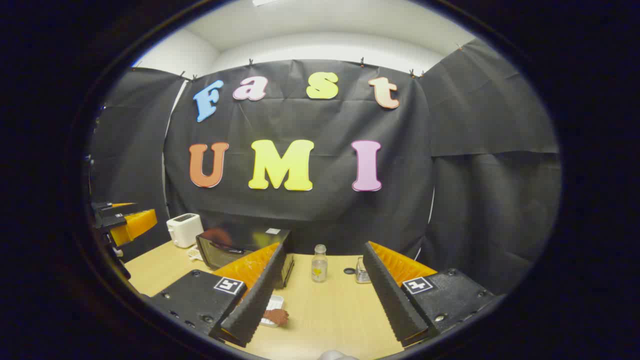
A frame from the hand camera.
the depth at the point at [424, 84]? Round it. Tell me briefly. In camera coordinates, the point at [424, 84] has a depth of 28 inches.
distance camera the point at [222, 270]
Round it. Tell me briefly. The camera is separated from the point at [222, 270] by 3 inches.
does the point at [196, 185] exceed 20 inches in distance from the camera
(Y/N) Y
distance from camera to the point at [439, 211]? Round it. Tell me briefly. The camera is separated from the point at [439, 211] by 28 inches.
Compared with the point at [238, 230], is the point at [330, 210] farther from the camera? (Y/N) Y
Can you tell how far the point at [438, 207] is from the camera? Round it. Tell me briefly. The point at [438, 207] is at a depth of 29 inches.
